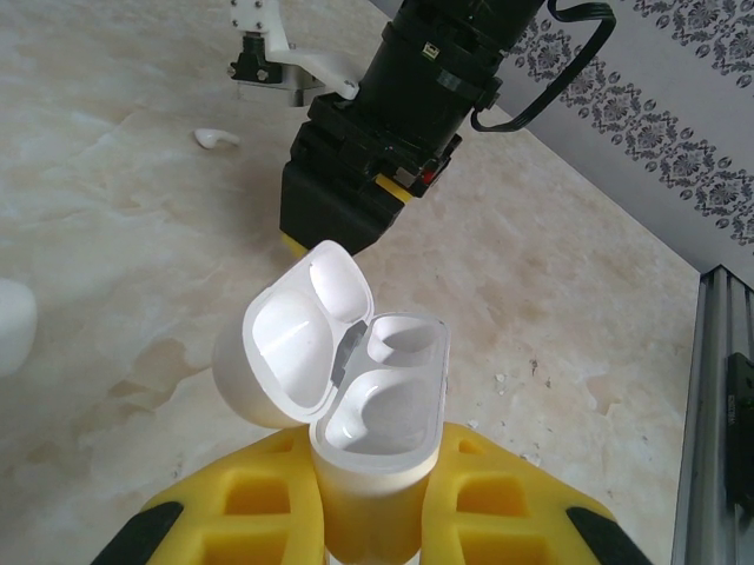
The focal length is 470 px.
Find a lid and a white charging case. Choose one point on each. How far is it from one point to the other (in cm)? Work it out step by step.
Lid: at (280, 356), depth ≈ 7.7 cm
White charging case: at (308, 356), depth ≈ 8.4 cm
Offset in the image plane ≈ 0.4 cm
Depth offset = 8.4 − 7.7 = 0.7 cm
Straight-line distance = √(offset in the image plane² + depth offset²) = √(0.4² + 0.7²) = 0.8 cm
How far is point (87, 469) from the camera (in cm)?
17.9
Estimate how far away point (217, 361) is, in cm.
7.3
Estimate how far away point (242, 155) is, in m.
0.337
